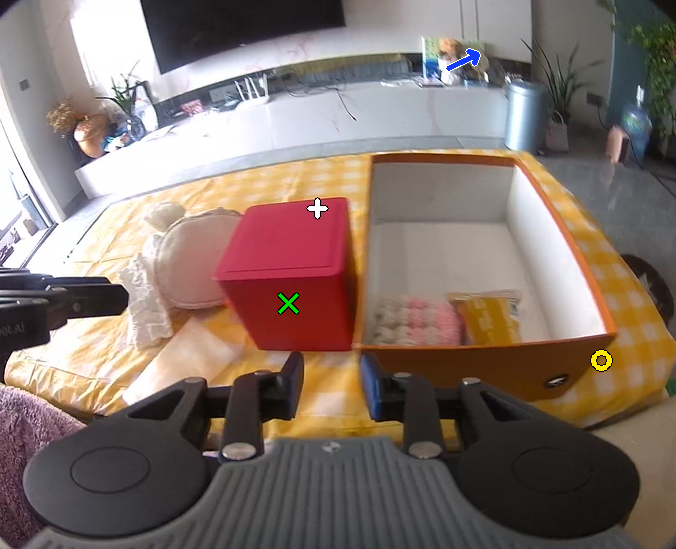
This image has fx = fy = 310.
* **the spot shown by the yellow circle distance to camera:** 26 cm
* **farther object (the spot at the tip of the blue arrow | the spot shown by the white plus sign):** the spot at the tip of the blue arrow
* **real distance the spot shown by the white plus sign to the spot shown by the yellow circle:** 37 cm
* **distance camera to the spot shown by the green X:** 29 cm
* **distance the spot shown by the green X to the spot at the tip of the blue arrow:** 195 cm
